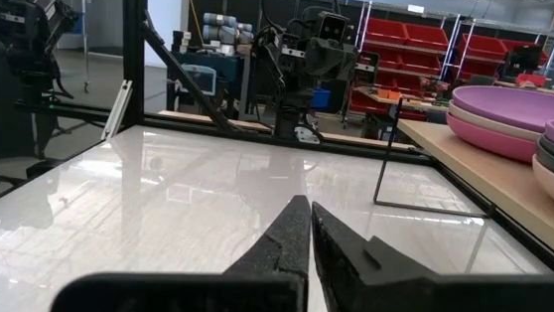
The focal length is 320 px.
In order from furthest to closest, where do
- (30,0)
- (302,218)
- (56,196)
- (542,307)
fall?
(30,0) > (56,196) > (302,218) > (542,307)

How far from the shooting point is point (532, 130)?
312mm

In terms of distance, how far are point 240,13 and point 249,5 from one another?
6.16 inches

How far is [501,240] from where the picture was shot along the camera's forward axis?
0.490m

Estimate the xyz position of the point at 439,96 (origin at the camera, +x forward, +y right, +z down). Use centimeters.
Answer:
(308.0, 155.4, -56.7)

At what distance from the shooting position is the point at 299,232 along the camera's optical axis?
0.077 metres

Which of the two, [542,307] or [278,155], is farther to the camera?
[278,155]

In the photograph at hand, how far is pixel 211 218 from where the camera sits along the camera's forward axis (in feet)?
1.409

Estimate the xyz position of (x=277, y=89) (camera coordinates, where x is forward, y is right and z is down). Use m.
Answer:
(0.708, 0.000, -0.146)

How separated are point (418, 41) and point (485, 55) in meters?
0.889

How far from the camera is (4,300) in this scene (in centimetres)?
26.6

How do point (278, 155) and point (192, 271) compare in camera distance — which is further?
point (278, 155)

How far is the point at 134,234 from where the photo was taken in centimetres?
37.3

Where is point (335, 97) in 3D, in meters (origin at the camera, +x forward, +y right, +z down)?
(4.309, 0.774, -0.778)

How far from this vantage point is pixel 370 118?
3.160m

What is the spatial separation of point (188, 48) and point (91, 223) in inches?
102.12

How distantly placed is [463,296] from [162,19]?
16.158 feet

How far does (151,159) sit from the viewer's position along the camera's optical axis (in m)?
0.573

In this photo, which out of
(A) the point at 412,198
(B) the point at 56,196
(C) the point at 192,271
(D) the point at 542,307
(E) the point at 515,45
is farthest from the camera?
(E) the point at 515,45

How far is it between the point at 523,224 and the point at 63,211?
467 millimetres

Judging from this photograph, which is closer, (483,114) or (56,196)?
(483,114)

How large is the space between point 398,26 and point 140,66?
3861 mm

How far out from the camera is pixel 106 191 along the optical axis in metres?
0.449
